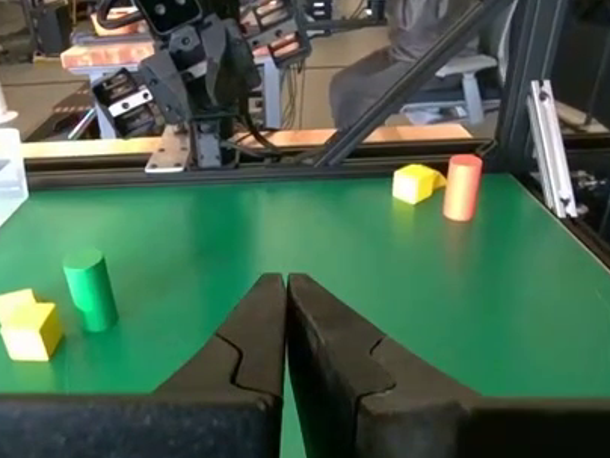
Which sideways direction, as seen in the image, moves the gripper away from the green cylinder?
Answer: right
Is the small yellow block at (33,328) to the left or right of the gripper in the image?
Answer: left
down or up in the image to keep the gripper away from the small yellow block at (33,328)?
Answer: up
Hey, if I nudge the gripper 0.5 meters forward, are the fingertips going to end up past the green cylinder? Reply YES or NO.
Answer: YES
